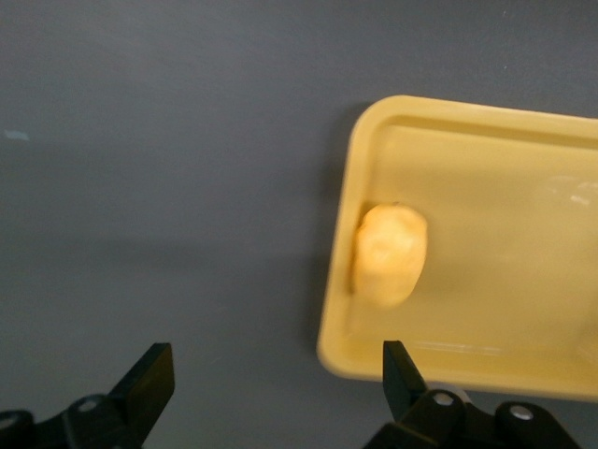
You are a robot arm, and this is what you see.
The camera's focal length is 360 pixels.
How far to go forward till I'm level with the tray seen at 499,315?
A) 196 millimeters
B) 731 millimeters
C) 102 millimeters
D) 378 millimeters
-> A)
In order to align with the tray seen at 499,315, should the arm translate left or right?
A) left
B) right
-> B)
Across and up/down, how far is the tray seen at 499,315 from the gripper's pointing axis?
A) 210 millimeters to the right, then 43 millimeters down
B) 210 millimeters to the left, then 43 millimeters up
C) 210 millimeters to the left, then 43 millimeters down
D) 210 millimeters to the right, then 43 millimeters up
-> A)
